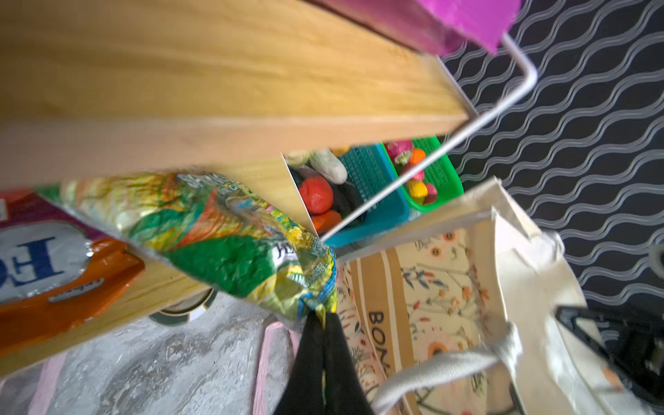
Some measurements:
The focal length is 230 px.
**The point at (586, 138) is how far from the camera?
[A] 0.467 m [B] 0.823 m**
A

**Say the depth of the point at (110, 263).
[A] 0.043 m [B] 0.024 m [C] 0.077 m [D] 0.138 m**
D

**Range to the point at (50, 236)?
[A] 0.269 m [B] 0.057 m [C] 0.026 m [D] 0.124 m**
D

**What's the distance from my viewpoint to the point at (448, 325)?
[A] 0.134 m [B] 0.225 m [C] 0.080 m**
B

